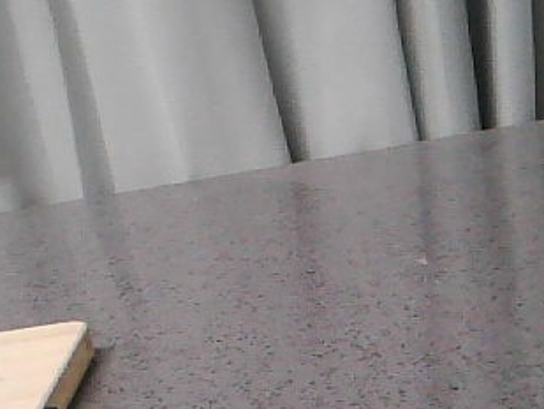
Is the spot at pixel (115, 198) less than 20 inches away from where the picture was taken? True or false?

false

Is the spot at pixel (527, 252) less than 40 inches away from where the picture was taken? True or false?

true

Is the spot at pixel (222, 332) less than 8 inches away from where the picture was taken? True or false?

false

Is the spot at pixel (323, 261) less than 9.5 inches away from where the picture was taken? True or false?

false

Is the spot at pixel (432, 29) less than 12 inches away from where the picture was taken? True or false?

false

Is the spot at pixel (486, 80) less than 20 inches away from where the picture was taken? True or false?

false

